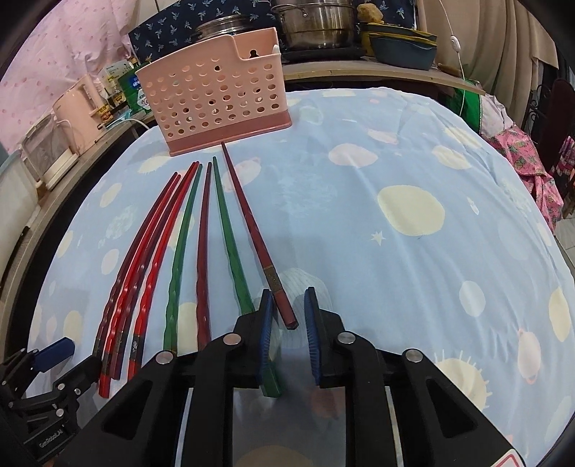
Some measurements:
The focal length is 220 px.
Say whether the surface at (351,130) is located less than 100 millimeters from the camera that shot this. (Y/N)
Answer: N
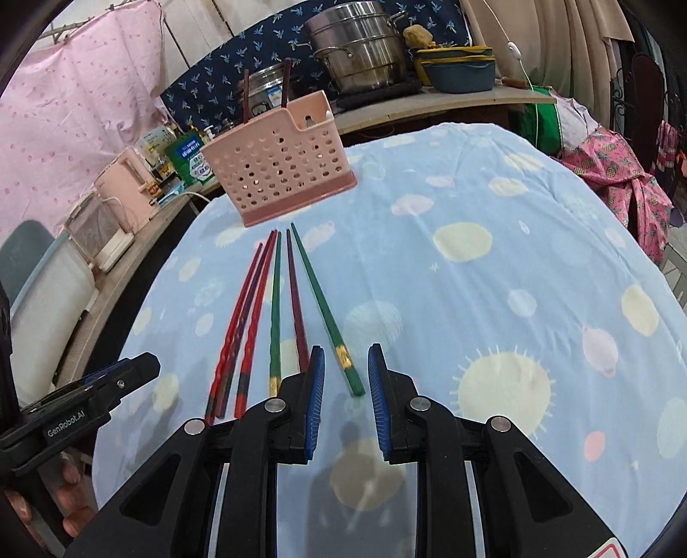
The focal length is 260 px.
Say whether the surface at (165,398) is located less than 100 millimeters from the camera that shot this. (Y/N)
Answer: N
